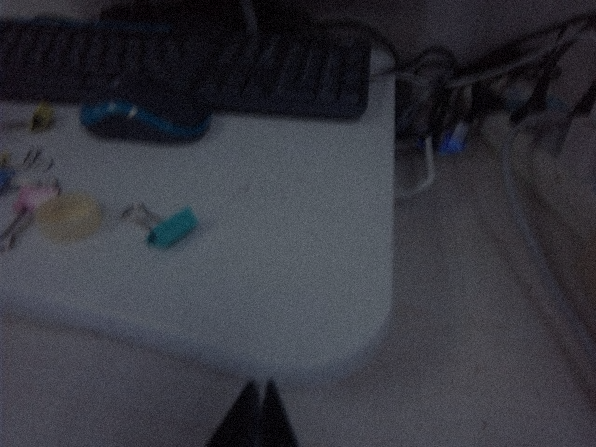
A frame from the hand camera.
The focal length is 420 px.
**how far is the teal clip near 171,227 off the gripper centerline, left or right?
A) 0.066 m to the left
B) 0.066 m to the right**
A

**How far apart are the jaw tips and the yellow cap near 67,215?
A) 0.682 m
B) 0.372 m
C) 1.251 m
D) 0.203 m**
D

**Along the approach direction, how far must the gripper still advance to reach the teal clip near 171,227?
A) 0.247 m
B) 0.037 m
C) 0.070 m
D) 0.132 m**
D

